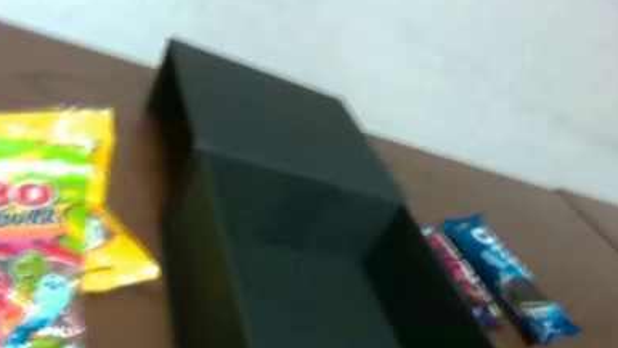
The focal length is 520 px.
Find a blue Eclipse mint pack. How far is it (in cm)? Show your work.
Position in the image: (538, 316)
Edges: (454, 218), (556, 338)
Size in pixels = sqrt((556 - 454)^2 + (338 - 218)^2) = 157 px
Real size ≈ 17.8 cm
Distance from the camera = focal length * real size / size in pixels = 520 * 17.8 / 157 = 59.0 cm
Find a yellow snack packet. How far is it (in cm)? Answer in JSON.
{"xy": [121, 265], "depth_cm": 32.7}
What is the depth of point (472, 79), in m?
0.853
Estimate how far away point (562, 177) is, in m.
1.136
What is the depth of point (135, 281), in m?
0.335
